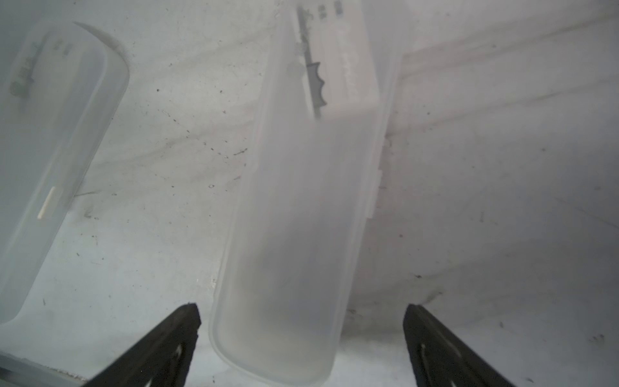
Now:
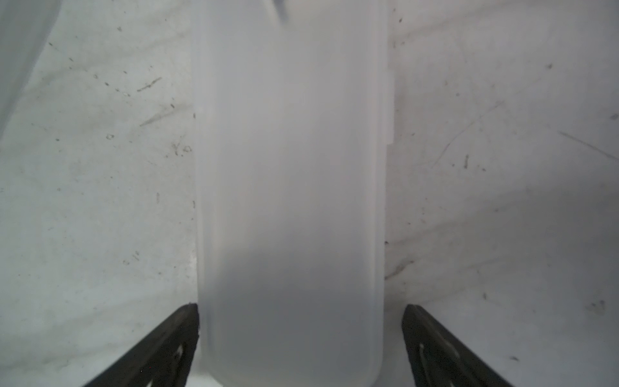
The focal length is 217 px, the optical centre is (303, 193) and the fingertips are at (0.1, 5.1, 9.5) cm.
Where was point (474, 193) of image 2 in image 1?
[489, 241]
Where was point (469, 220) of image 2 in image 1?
[486, 262]
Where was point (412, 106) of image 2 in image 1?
[438, 174]
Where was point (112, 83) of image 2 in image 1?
[216, 148]
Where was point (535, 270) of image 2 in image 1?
[542, 306]
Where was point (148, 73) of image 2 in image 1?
[243, 142]
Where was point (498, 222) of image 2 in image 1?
[509, 265]
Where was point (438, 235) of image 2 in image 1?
[460, 272]
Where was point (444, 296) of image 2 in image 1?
[467, 322]
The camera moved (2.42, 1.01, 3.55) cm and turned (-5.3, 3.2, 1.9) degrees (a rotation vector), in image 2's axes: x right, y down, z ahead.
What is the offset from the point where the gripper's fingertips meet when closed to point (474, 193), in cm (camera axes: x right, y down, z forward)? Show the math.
Same point in image 1: (489, 241)
Lens distortion: small, but non-square pixels can throw off triangulation
Depth ~ 9.4 cm
Right of the camera = (x - centre x) * depth / focal length = (474 - 303) * 9.4 / 217 = 7.4 cm
Down from the camera = (y - centre y) * depth / focal length = (193 - 193) * 9.4 / 217 = 0.0 cm
From the fingertips = (right, down, depth) - fingertips = (7.4, 0.0, 9.4) - (0.1, 5.1, 9.5) = (7.3, -5.1, -0.1) cm
Would closing now pinch that exact spot? no
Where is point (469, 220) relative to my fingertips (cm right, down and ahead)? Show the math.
Same point in image 1: (486, 262)
Lens distortion: small, but non-square pixels can throw off triangulation
Depth ~ 9.4 cm
Right of the camera = (x - centre x) * depth / focal length = (469 - 303) * 9.4 / 217 = 7.2 cm
Down from the camera = (y - centre y) * depth / focal length = (220 - 193) * 9.4 / 217 = 1.2 cm
From the fingertips = (right, down, depth) - fingertips = (7.2, 1.2, 9.4) - (0.1, 5.1, 9.5) = (7.1, -3.9, -0.1) cm
Would closing now pinch that exact spot? no
